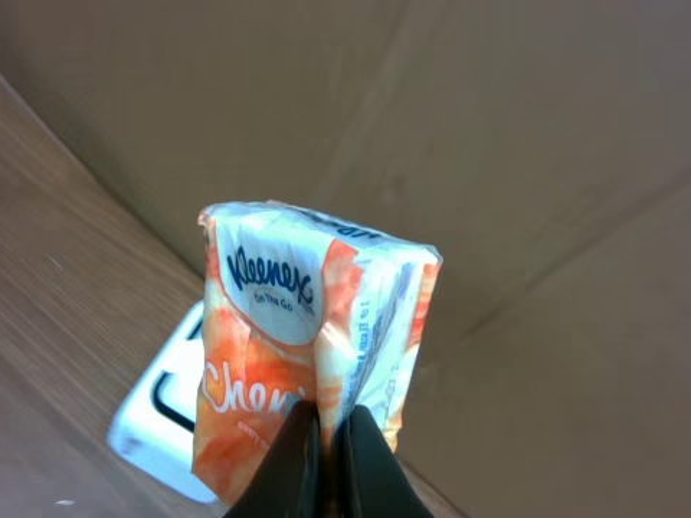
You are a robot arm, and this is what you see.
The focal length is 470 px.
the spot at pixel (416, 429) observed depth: 0.391 m
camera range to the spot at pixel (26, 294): 0.375 m
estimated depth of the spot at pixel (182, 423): 0.308 m
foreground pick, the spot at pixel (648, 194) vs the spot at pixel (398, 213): The spot at pixel (648, 194)
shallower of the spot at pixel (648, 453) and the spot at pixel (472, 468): The spot at pixel (648, 453)
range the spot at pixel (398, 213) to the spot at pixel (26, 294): 0.310 m
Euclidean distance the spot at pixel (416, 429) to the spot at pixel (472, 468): 0.052 m
